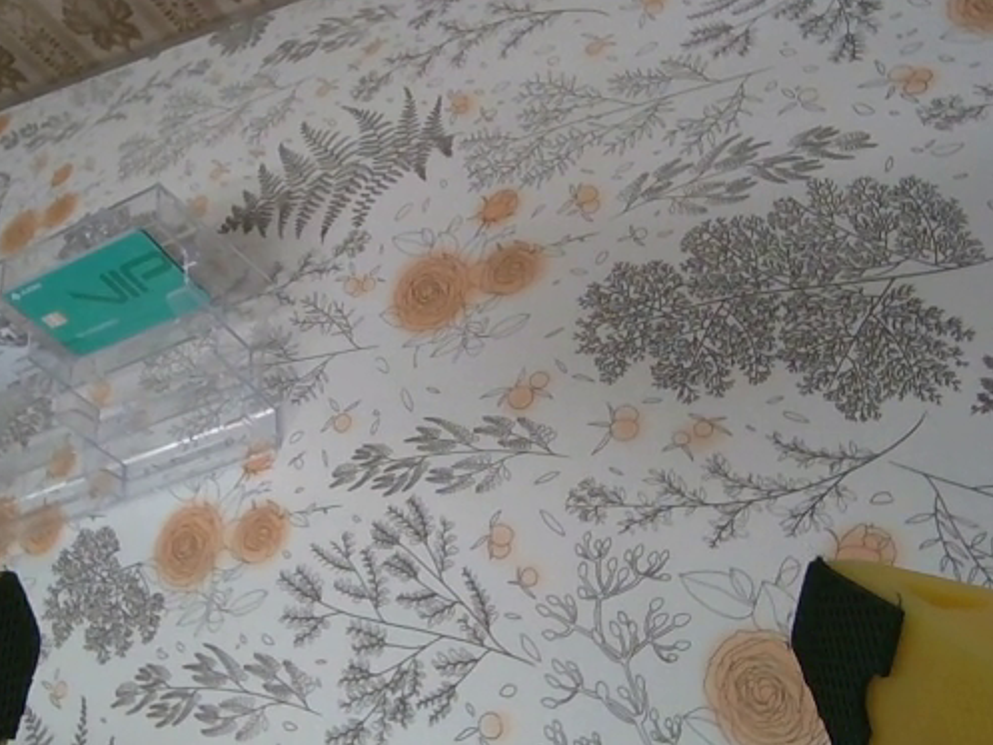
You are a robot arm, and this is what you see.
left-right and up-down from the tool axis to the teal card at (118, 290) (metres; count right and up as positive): (-0.139, -0.082)
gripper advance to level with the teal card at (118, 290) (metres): 0.278
